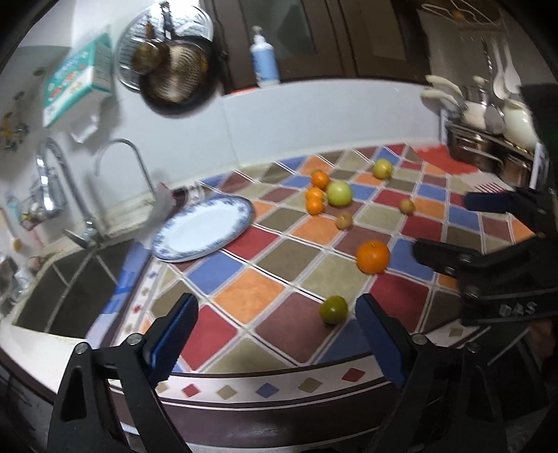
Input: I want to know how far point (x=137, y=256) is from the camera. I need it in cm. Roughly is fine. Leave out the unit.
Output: 38
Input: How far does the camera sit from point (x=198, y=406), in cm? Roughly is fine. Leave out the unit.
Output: 14
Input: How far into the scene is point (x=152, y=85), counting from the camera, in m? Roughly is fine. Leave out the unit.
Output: 0.35
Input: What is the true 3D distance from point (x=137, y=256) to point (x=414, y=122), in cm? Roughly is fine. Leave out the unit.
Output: 85
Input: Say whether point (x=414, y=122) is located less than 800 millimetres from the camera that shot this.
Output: yes
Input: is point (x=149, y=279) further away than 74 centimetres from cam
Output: no
